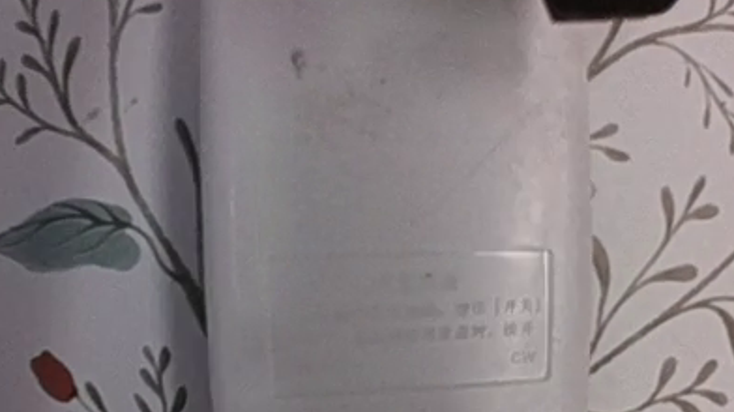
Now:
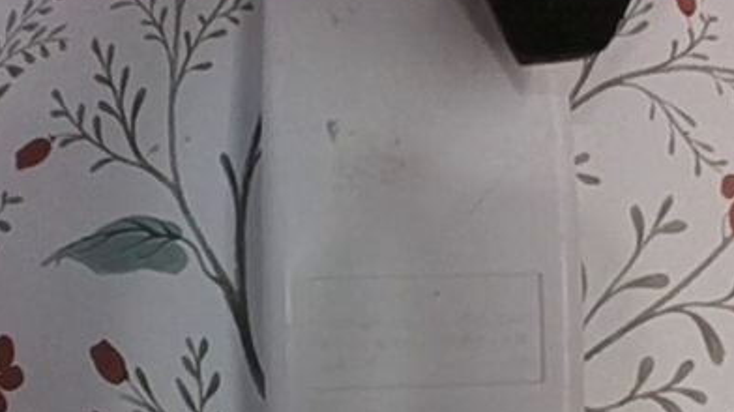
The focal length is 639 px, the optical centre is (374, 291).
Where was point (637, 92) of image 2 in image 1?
[672, 53]
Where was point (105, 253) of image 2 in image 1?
[40, 246]
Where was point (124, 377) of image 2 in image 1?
[73, 393]
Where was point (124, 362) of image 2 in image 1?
[72, 376]
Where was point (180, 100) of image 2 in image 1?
[123, 51]
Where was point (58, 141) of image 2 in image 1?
out of view
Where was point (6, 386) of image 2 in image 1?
out of view
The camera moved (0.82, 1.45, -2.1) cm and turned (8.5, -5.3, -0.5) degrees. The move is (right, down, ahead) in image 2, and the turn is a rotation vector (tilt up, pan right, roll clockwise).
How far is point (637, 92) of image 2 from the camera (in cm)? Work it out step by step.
Same point in image 1: (672, 53)
Lens distortion: too large to triangulate
Depth by eye: about 12.2 cm
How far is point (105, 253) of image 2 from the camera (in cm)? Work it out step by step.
Same point in image 1: (40, 246)
Lens distortion: too large to triangulate
Depth by eye: about 12.2 cm
